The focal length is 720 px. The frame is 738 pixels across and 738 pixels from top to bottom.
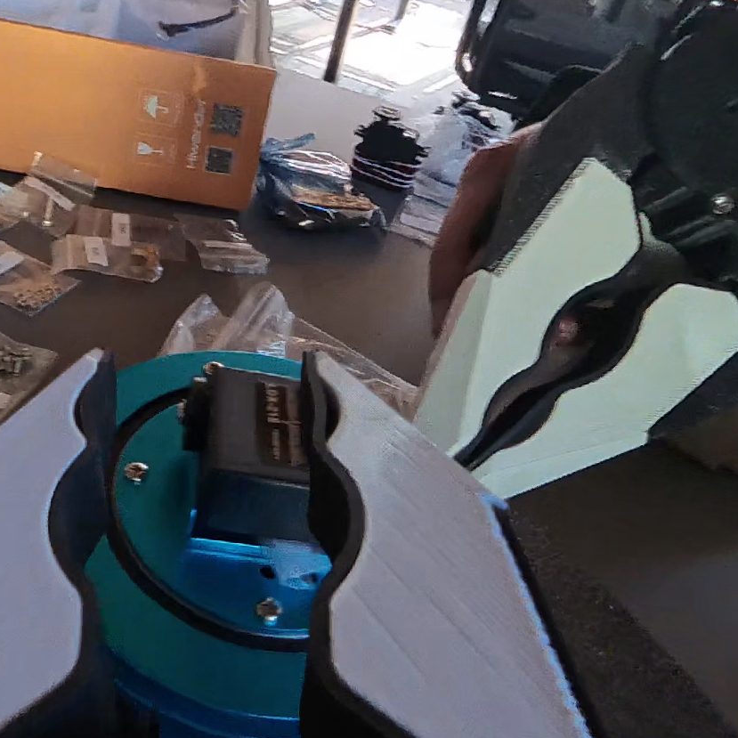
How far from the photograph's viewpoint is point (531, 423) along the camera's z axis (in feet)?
0.62

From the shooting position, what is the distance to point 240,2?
0.55 metres

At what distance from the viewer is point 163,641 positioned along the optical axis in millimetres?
145

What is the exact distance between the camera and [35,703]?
0.198 feet

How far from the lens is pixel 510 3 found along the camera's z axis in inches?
84.99

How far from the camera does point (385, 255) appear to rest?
0.48m

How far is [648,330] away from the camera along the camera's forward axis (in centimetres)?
20.2

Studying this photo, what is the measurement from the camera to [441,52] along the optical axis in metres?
3.98

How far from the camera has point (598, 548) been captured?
0.33 m
